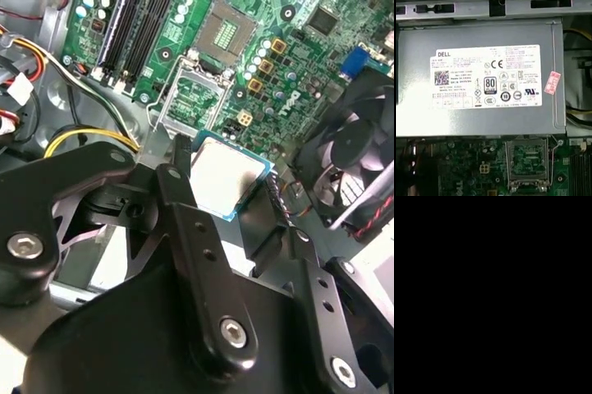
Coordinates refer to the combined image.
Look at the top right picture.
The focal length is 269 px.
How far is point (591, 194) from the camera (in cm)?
31.2
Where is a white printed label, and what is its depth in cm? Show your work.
Position in the image: (487, 78)
Opposite edges: (430, 80), (541, 75)
Apparent size = √((541 − 430)² + (80 − 75)²) = 111 px
True size ≈ 7.7 cm
Distance = focal length × true size ÷ apparent size = 269 × 7.7 ÷ 111 = 18.7 cm
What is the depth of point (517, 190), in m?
0.322
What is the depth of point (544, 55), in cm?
18.6
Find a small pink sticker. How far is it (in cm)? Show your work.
Position in the image: (553, 81)
Opposite edges: (548, 94), (556, 72)
Apparent size = √((556 − 548)² + (94 − 72)²) = 23 px
True size ≈ 1.6 cm
Distance = focal length × true size ÷ apparent size = 269 × 1.6 ÷ 23 = 18.7 cm
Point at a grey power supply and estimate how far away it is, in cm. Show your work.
Position in the image: (467, 78)
Opposite edges: (398, 80), (562, 76)
Apparent size = √((562 − 398)² + (80 − 76)²) = 164 px
True size ≈ 11.5 cm
Distance = focal length × true size ÷ apparent size = 269 × 11.5 ÷ 164 = 18.9 cm
